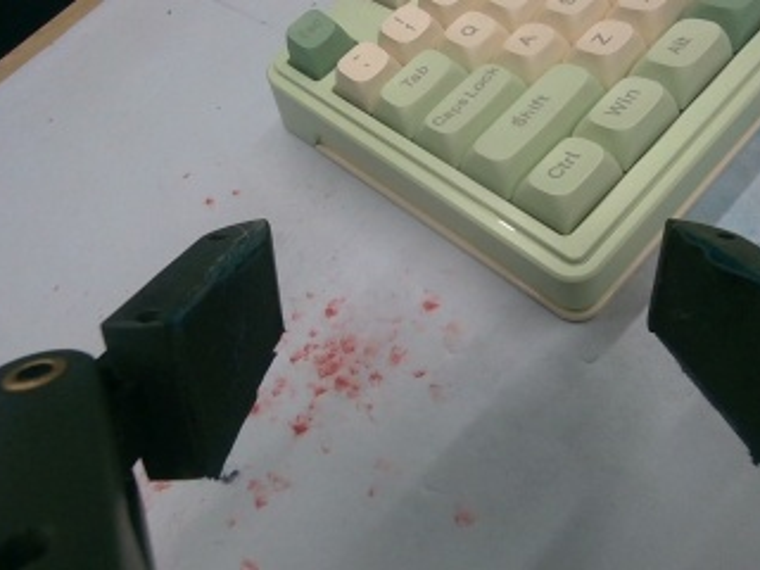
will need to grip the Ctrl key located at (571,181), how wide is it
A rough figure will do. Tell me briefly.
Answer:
Something like 2 cm.
